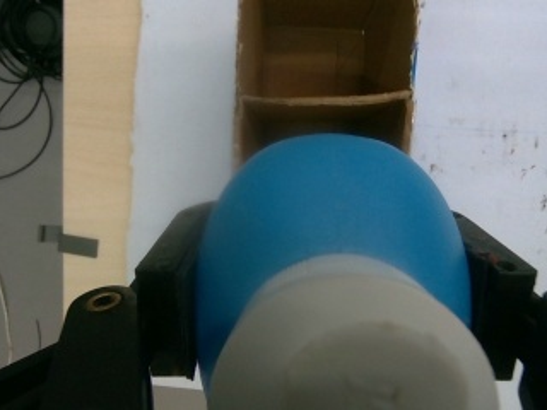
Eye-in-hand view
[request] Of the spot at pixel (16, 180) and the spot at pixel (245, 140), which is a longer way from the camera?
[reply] The spot at pixel (16, 180).
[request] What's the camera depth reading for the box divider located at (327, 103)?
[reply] 20.5cm.
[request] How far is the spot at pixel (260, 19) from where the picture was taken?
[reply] 30.1cm.
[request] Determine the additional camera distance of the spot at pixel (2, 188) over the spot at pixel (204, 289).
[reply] 103.2cm.
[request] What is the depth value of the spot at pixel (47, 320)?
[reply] 114.2cm.
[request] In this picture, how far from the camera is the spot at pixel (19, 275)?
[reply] 113.3cm.
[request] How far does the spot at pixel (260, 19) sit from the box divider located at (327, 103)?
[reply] 14.1cm.
